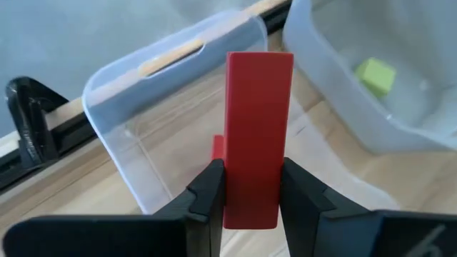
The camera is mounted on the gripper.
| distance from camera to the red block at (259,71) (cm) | 8.7 |
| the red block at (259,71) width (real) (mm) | 24 |
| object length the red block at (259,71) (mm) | 73 |
